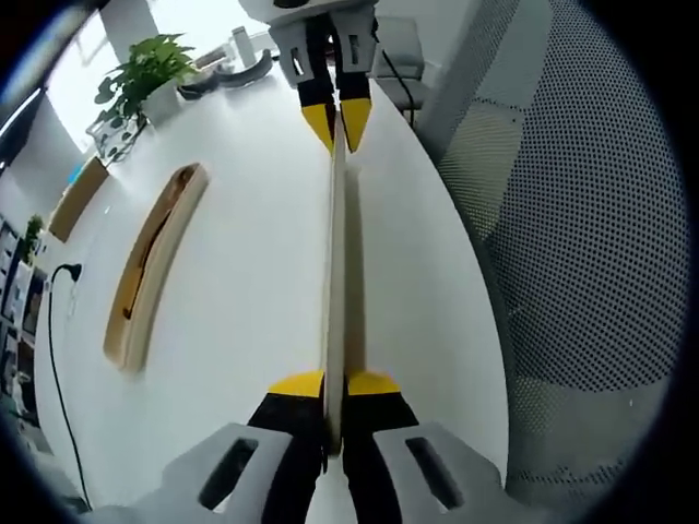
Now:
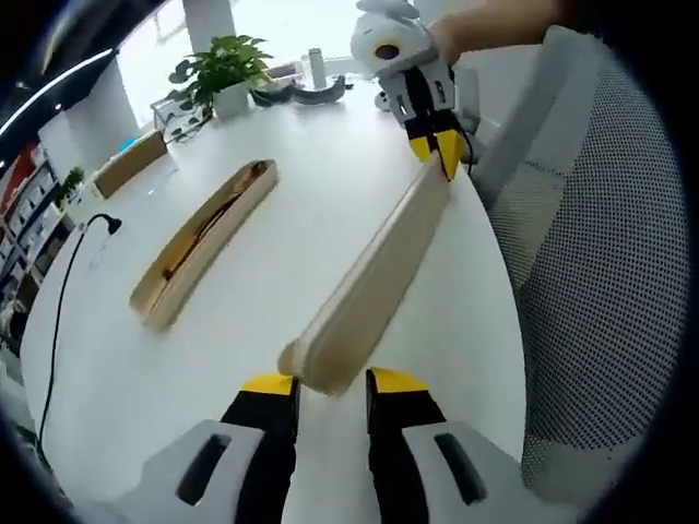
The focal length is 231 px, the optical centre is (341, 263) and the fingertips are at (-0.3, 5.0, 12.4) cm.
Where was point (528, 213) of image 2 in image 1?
[484, 157]
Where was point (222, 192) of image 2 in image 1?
[155, 213]
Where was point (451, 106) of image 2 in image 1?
[366, 68]
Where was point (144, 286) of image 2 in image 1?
[112, 333]
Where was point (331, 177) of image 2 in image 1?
[262, 162]
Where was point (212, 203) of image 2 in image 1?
[148, 228]
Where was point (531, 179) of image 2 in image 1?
[485, 116]
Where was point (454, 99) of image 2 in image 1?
[373, 59]
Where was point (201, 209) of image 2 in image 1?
[139, 237]
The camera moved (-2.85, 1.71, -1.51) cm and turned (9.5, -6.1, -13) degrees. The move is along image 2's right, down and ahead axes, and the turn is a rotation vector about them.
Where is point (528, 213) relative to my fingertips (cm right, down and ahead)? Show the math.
Same point in image 1: (484, 157)
Lens distortion: noticeable, but triangulation still works here
Without the rotation = (484, 157) rotated by (-9.5, 6.1, 13) degrees = (529, 232)
Disparity in y = 232 - 213 = 19 px
Pixels from centre = 232 - 263 = -31 px
Depth = (focal length * move down - pixels from centre * move ahead) / disparity = (231 * 1.71 - (-31) * (-1.51)) / 19 = (395.01 - 46.81) / 19 = 348.2 / 19 = 18.3 cm
Right of the camera: about 20.0 cm
Down from the camera: about -5.4 cm
From the fingertips = (right, down, depth) - fingertips = (20.0, -5.4, 18.3) - (-0.3, 5.0, 12.4) = (20.3, -10.4, 5.9) cm
Between the fingers? no
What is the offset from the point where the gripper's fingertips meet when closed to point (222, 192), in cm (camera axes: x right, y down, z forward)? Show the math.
Same point in image 1: (155, 213)
Lens distortion: too large to triangulate
Depth by eye: about 24.1 cm
Right of the camera: about -14.3 cm
Down from the camera: about -8.5 cm
From the fingertips = (right, down, depth) - fingertips = (-14.3, -8.5, 24.1) - (-0.3, 5.0, 12.4) = (-14.0, -13.5, 11.7) cm
Between the fingers? no
